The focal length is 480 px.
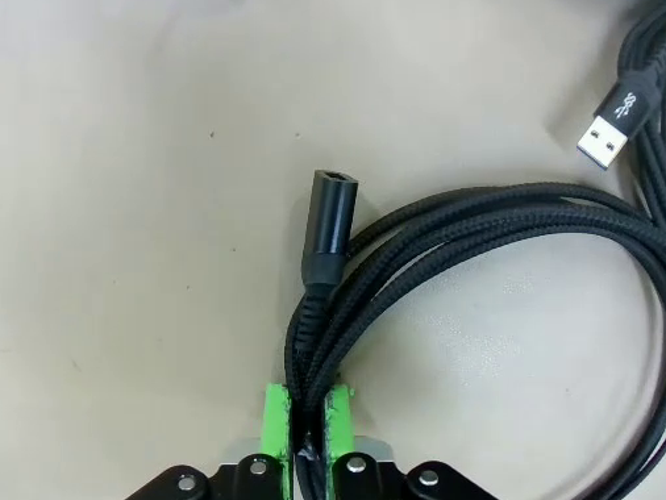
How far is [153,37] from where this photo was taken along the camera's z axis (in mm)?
135

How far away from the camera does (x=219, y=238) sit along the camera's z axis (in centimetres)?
14.8

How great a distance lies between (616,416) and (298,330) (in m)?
0.138

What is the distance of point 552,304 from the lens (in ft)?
0.506

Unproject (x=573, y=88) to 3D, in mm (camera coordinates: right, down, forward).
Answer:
(81, -55, 140)

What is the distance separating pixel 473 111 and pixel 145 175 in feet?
0.348

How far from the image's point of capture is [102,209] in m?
0.146

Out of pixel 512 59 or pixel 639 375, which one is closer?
pixel 512 59

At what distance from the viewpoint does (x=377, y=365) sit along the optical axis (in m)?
0.158

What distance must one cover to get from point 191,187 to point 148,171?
0.052 feet

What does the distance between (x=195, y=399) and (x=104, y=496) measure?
0.073 m

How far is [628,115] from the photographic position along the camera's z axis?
0.123 m

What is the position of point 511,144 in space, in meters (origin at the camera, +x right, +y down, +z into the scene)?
(0.057, -0.035, 0.144)

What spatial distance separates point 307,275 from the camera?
0.133 meters

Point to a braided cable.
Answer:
[471,220]

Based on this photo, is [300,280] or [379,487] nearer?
[379,487]

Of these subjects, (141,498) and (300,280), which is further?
(300,280)

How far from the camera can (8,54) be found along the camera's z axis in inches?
5.26
